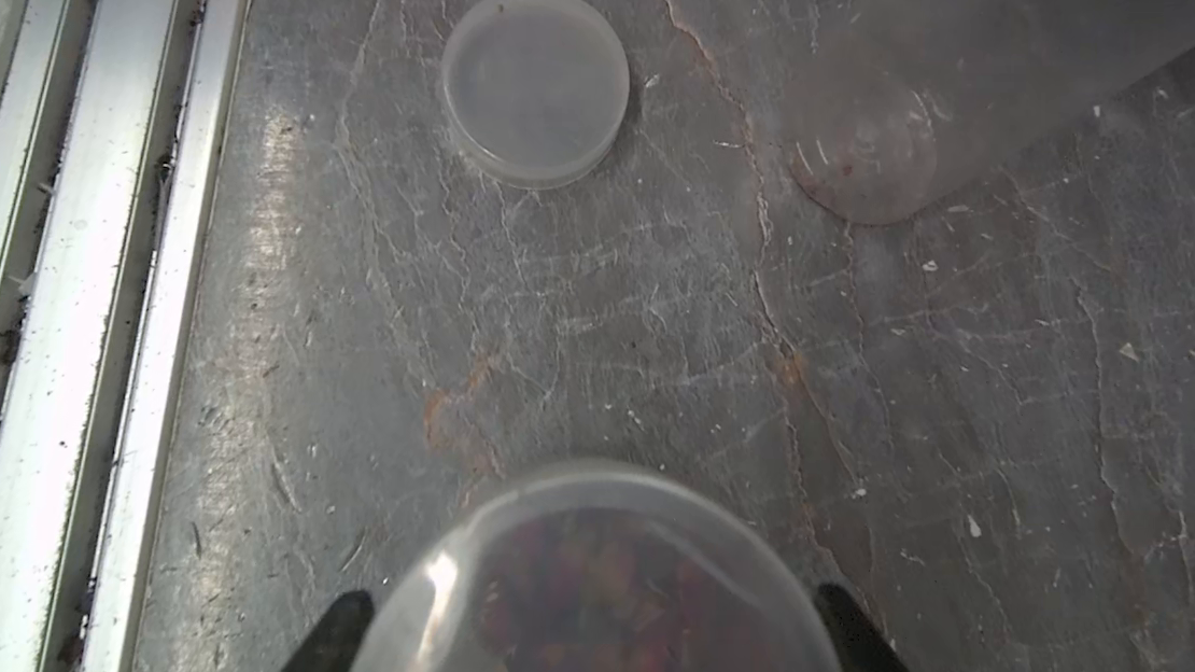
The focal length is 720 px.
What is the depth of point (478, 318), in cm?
20.5
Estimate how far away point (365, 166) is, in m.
0.212
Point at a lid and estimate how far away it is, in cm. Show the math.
Position in the image: (530, 60)
Edge pixels: (441, 87), (628, 87)
Size in pixels = 628 − 441 = 187 px
True size ≈ 5.5 cm
Distance from the camera = focal length × true size ÷ size in pixels = 720 × 5.5 ÷ 187 = 21.2 cm
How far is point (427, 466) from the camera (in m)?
0.193
